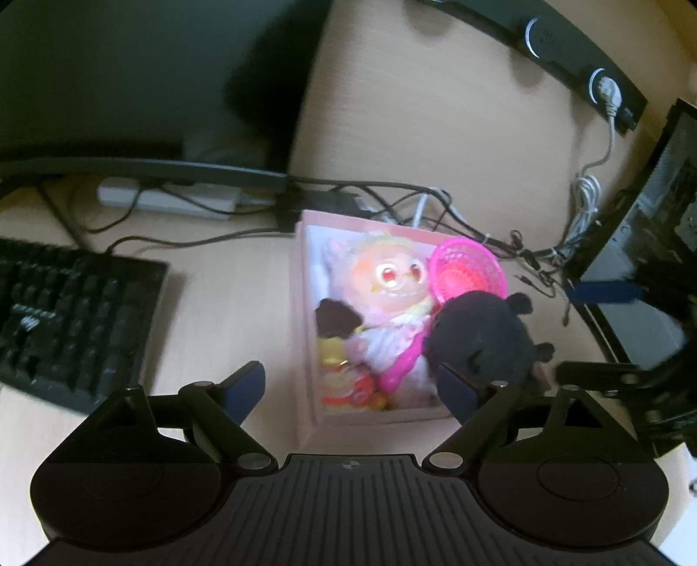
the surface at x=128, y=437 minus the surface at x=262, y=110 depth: -16.2cm
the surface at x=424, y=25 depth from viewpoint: 27.1cm
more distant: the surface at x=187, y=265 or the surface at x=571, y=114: The surface at x=571, y=114
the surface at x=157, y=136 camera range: 21.3cm
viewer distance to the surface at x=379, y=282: 24.2cm
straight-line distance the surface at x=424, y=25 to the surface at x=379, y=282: 30.1cm
